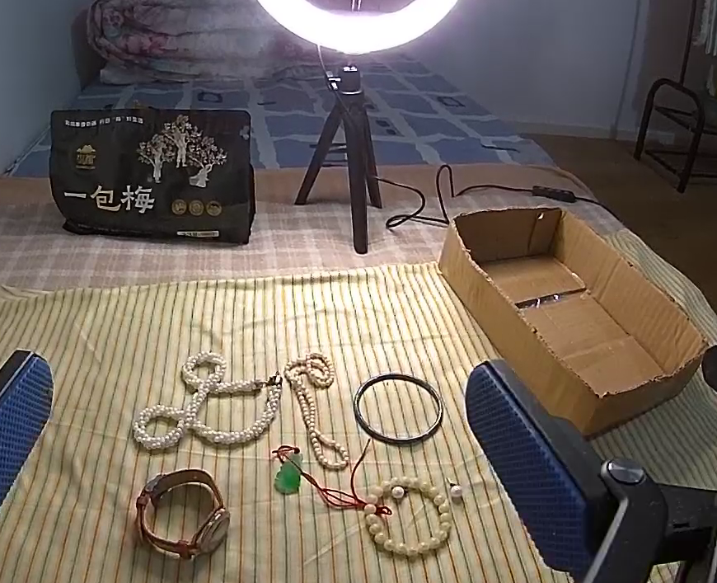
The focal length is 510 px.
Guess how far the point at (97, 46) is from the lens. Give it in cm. 100.9 centimeters.
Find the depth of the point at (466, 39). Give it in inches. 69.2 inches.
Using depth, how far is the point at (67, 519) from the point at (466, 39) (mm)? 1954 millimeters.
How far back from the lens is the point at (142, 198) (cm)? 51.6 centimeters.
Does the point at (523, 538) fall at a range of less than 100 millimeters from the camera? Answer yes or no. No.
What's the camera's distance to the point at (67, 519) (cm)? 27.0 centimeters.
